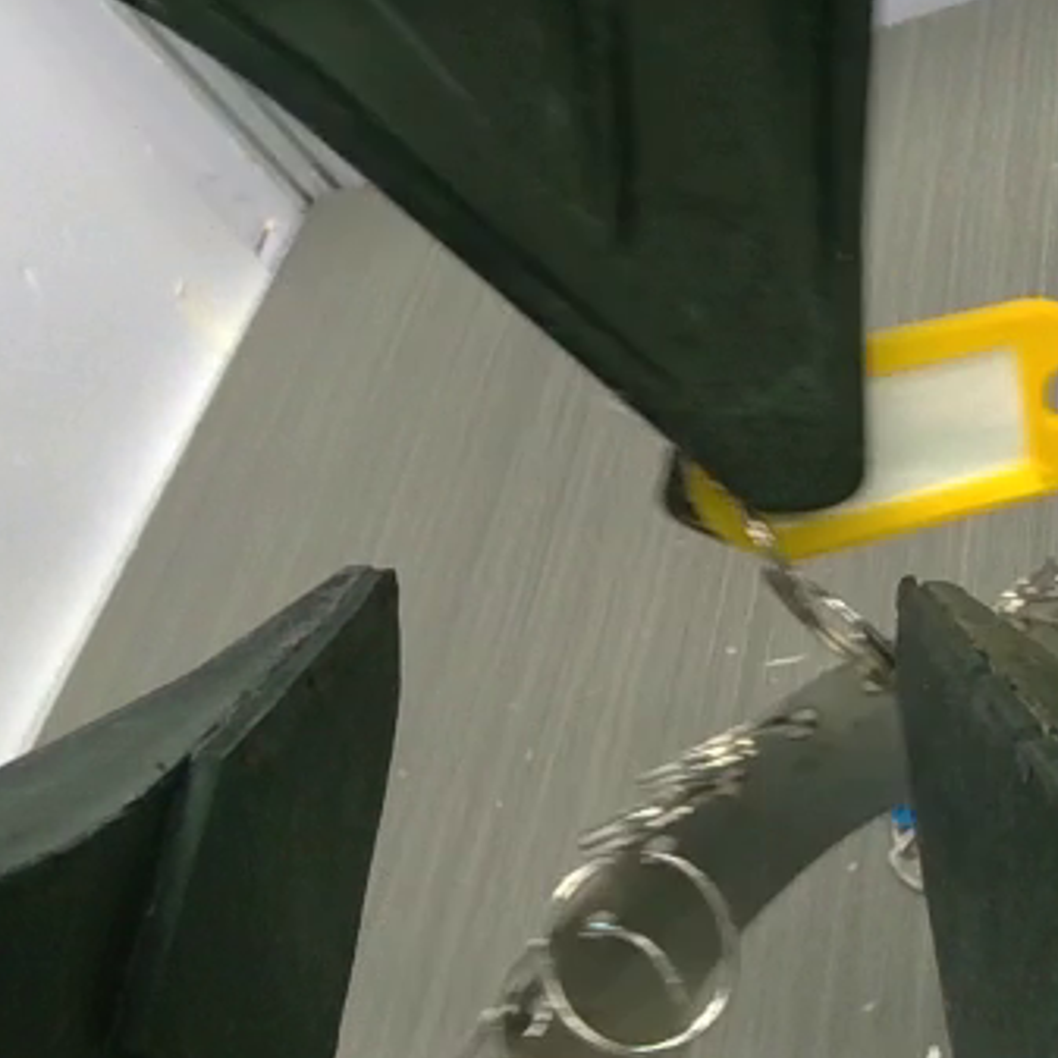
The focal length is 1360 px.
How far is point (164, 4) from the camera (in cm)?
10.5
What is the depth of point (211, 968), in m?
0.087
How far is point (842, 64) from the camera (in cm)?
11.9
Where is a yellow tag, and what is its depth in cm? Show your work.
Pixel: (974, 450)
Edges: (910, 323), (963, 517)
Size in the image = sqrt((963 - 910)^2 + (517 - 323)^2) = 201 px
Real size ≈ 2.2 cm
Depth = focal length * real size / size in the image = 1360 * 2.2 / 201 = 14.9 cm
